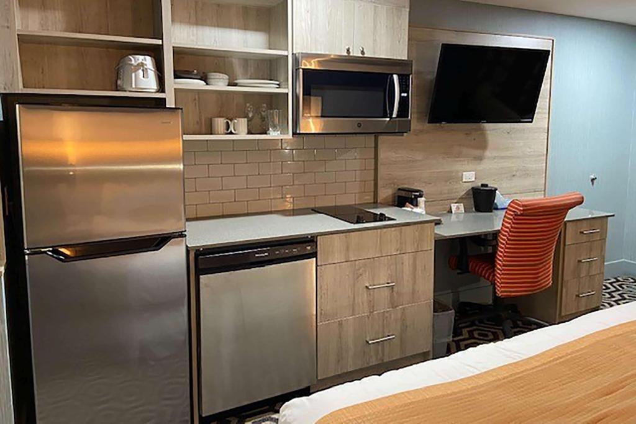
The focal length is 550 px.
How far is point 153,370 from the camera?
2559mm

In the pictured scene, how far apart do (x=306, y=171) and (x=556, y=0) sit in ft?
7.60

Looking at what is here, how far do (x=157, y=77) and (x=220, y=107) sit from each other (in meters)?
0.55

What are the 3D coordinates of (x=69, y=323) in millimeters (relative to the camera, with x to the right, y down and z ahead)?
(-1058, 473, 2328)

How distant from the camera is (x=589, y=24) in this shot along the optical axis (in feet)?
15.8

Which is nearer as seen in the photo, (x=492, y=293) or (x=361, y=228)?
(x=361, y=228)

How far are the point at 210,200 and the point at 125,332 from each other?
1104 mm

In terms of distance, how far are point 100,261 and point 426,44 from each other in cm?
274

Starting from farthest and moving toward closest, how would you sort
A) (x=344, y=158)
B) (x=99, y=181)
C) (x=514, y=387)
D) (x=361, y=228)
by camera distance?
(x=344, y=158), (x=361, y=228), (x=99, y=181), (x=514, y=387)

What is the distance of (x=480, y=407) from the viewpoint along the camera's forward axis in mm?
1453

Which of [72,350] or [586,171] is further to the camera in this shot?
[586,171]

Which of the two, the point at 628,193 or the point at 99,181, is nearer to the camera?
the point at 99,181

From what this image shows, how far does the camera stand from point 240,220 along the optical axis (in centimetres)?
327

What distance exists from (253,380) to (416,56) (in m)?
2.49

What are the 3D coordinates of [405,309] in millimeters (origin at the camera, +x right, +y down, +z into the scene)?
(528, 586, 3287)

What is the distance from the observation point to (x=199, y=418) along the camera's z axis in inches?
109

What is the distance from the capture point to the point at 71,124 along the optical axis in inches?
88.0

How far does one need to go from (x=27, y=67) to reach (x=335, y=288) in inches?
76.5

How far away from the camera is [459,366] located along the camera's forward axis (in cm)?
176

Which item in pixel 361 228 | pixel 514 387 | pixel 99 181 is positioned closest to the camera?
pixel 514 387

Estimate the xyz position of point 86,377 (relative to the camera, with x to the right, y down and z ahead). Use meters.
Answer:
(-1.01, 0.73, 2.39)

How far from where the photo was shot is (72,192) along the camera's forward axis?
2260mm

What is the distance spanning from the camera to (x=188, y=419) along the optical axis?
2.71 meters
